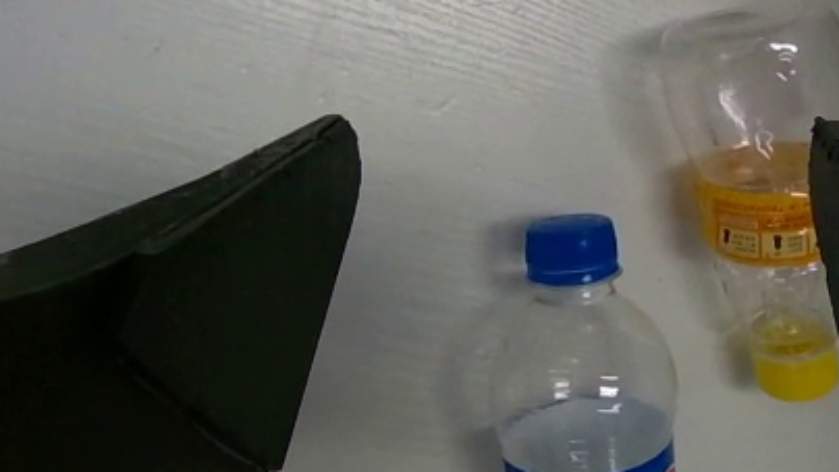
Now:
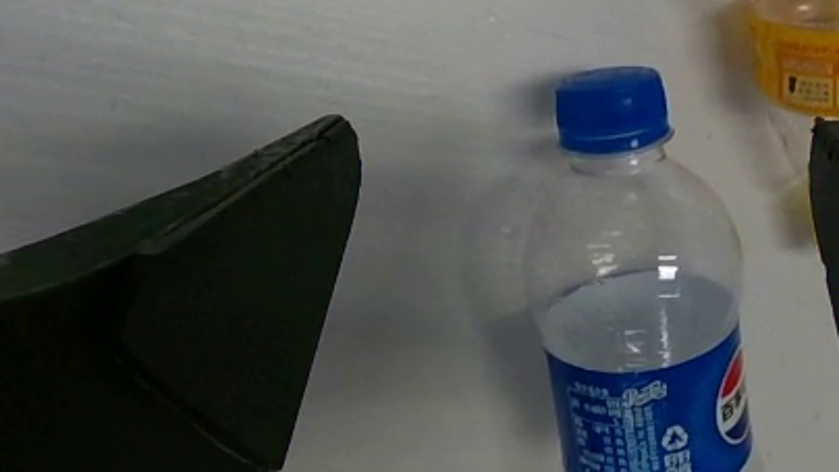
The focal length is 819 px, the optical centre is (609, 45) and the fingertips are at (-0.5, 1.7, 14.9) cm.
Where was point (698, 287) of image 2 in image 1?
[636, 408]
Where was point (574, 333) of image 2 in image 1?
[529, 445]
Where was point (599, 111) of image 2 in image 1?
[559, 249]
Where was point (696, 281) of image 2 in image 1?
[635, 403]
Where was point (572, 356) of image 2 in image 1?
[525, 464]
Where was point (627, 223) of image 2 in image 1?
[583, 350]
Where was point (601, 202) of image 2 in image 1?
[560, 330]
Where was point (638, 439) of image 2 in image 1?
out of view
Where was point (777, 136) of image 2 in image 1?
[720, 281]
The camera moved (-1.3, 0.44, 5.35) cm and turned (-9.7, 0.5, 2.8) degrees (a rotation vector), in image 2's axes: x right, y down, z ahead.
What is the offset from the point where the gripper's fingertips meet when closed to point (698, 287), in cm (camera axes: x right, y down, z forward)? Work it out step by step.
Same point in image 1: (636, 408)
Lens distortion: small
Without the rotation = (636, 408) rotated by (9.7, -0.5, -2.8) degrees = (641, 251)
Shift in x = 641 - 698 = -57 px
Pixels from centre = 641 - 609 = 32 px
Depth = (focal length * move right - pixels from centre * move ahead) / shift = (819 * (-1.3) - 32 * 5.35) / (-57) = (-1064.7 - 171.2) / (-57) = -1235.9 / (-57) = 21.7 cm
Right of the camera = (x - centre x) * depth / focal length = (698 - 609) * 21.7 / 819 = 2.4 cm
Down from the camera = (y - centre y) * depth / focal length = (287 - 45) * 21.7 / 819 = 6.4 cm
Offset = (right, down, depth) - fingertips = (2.4, 6.4, 21.7) - (-0.5, 1.7, 14.9) = (2.9, 4.7, 6.8) cm
Between the fingers? no
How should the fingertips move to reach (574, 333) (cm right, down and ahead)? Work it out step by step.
Same point in image 1: (529, 445)
Lens distortion: small
Without the rotation = (529, 445) rotated by (9.7, -0.5, -2.8) degrees = (542, 289)
Shift in y = 289 - 333 = -44 px
Pixels from centre = 289 - 45 = 244 px
Depth = (focal length * move down - pixels from centre * move ahead) / shift = (819 * 0.44 - 244 * 5.35) / (-44) = (360.36 - 1305.4) / (-44) = -945.04 / (-44) = 21.5 cm
Right of the camera = (x - centre x) * depth / focal length = (574 - 609) * 21.5 / 819 = -0.9 cm
Down from the camera = (y - centre y) * depth / focal length = (333 - 45) * 21.5 / 819 = 7.6 cm
Offset = (right, down, depth) - fingertips = (-0.9, 7.6, 21.5) - (-0.5, 1.7, 14.9) = (-0.4, 5.9, 6.6) cm
Between the fingers? no
